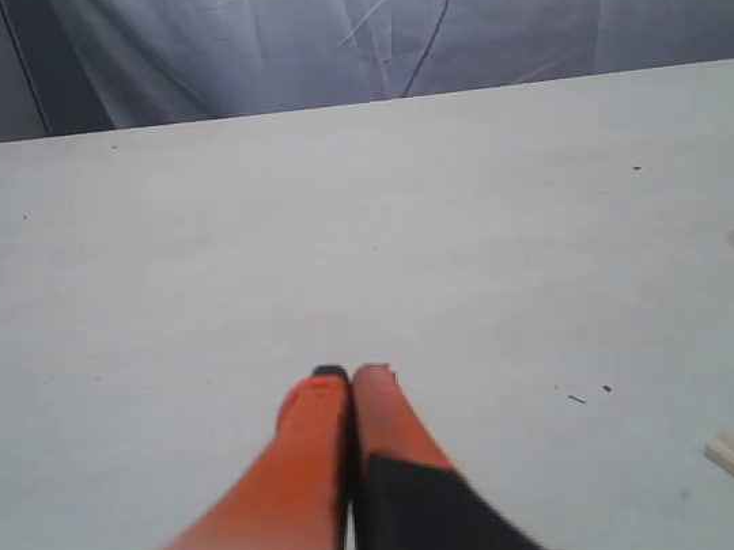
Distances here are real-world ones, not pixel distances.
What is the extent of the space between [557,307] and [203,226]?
10.39 inches

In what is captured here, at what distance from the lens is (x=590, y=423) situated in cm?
33.5

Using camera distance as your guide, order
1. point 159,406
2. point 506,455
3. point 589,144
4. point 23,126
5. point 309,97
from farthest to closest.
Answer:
point 23,126
point 309,97
point 589,144
point 159,406
point 506,455

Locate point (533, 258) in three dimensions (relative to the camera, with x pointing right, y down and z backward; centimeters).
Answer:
(10.9, -1.1, -44.4)

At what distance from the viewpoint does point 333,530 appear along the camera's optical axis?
0.237 feet

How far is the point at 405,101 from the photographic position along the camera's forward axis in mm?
669

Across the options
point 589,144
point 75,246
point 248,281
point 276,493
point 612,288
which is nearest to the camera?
point 276,493

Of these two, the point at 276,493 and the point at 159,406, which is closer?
the point at 276,493

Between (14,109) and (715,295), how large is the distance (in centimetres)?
93.7

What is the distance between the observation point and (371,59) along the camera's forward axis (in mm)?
797

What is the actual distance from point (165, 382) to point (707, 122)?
49.6 cm

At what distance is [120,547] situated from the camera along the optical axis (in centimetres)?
29.8

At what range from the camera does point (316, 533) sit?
0.230ft

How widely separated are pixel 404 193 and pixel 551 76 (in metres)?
0.40

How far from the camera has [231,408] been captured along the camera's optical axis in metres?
0.36

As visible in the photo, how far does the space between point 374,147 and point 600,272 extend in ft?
0.80

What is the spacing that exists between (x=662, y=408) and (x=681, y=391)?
0.02 m

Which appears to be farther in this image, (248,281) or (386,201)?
(386,201)

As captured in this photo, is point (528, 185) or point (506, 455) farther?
point (528, 185)

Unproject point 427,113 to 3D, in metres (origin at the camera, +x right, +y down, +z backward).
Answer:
(0.059, -0.157, -0.641)

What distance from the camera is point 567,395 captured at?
0.35 metres

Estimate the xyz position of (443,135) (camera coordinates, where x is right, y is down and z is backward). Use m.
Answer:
(0.069, -0.127, -0.601)

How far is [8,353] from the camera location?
1.323 feet
